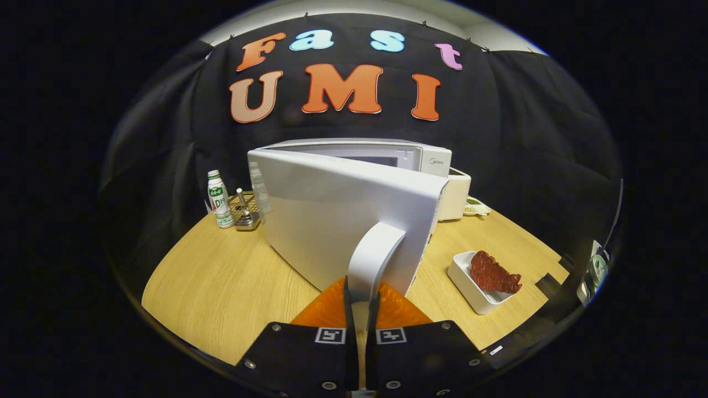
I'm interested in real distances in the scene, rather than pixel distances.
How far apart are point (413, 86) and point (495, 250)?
87.2 cm

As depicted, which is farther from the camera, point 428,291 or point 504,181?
point 504,181

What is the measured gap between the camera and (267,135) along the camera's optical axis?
2.374ft

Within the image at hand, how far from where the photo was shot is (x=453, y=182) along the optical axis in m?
0.47

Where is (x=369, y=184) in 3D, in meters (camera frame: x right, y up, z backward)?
(0.008, 0.017, -0.124)

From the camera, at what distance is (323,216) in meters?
0.17

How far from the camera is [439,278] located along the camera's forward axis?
1.023 ft

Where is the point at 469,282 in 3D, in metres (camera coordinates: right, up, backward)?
(0.193, -0.152, -0.247)

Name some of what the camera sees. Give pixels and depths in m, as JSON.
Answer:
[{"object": "white microwave", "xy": [387, 154], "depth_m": 0.363}, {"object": "small metal rack", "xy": [245, 213], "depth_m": 0.486}, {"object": "small dish", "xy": [475, 207], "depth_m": 0.595}, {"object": "white rectangular dish", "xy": [470, 284], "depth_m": 0.242}, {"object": "white box-like appliance", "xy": [456, 194], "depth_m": 0.489}, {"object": "white drink bottle", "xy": [219, 199], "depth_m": 0.414}]

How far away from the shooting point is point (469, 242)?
42.4 centimetres

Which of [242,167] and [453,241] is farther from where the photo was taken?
[242,167]

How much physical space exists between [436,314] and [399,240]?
9.44 inches

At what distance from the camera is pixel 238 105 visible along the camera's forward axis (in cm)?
61.4

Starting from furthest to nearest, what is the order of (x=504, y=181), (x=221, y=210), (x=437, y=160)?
1. (x=504, y=181)
2. (x=221, y=210)
3. (x=437, y=160)

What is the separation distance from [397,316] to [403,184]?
0.09 m

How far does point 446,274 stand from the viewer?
0.32 metres

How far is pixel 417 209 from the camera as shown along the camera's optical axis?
0.11m

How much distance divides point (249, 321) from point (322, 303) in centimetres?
22.7
